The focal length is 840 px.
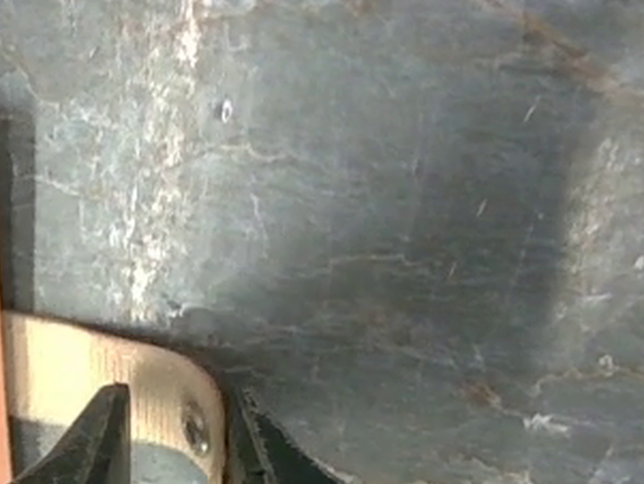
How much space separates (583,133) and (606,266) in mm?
20

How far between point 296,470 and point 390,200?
0.169 ft

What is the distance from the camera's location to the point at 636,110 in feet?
0.425

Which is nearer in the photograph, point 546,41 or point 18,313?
point 546,41

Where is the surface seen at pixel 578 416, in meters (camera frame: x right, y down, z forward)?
(0.041, 0.028, 0.141)

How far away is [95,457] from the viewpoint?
0.340 feet

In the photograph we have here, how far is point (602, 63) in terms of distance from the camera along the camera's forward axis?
129 millimetres

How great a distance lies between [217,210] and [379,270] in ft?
0.095

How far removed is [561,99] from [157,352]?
78 millimetres

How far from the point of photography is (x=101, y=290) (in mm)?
151

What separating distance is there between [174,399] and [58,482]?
2.19 inches

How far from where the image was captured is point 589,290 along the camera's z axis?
0.136 metres

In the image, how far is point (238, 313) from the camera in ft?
0.483

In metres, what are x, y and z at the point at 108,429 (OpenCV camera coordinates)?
(-0.031, 0.027, 0.116)

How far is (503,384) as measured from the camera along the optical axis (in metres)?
0.142

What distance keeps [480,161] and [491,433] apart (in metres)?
0.045

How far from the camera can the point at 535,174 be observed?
13.4 centimetres

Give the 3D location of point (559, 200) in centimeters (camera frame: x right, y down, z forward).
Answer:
(3.5, -0.6, 13.4)

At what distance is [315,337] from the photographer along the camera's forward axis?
146 millimetres
